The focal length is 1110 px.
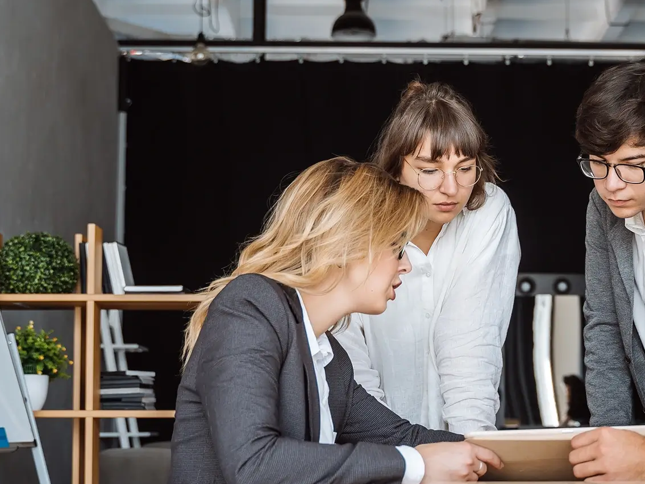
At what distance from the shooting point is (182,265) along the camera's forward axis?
8049 mm

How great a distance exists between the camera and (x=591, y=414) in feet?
7.77

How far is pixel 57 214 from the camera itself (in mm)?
6029

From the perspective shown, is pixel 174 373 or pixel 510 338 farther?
pixel 174 373

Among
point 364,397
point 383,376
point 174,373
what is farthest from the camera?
point 174,373

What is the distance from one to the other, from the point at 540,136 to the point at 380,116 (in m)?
1.18

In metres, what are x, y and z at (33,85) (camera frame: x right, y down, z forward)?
(-1.38, -0.75, 5.54)

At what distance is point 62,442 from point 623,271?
4.52 metres

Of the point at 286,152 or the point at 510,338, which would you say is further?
the point at 286,152

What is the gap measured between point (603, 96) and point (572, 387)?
14.6 ft

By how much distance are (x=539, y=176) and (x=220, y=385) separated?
679 cm

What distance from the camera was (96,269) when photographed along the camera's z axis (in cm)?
382

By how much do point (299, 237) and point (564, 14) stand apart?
7797 mm

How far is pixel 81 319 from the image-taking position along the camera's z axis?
3.81 meters

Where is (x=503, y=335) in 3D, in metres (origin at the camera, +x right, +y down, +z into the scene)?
(0.40, 0.21, 2.44)

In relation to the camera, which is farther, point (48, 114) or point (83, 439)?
point (48, 114)

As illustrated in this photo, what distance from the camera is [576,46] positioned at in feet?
24.7

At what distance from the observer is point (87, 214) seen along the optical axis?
6784mm

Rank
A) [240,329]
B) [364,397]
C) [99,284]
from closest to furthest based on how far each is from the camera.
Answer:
[240,329]
[364,397]
[99,284]

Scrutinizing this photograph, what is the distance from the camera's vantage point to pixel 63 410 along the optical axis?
3614mm

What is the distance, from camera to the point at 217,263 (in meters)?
8.02

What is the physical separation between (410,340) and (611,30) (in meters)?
7.35

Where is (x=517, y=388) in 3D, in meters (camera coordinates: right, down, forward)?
(1.11, 0.84, 6.30)
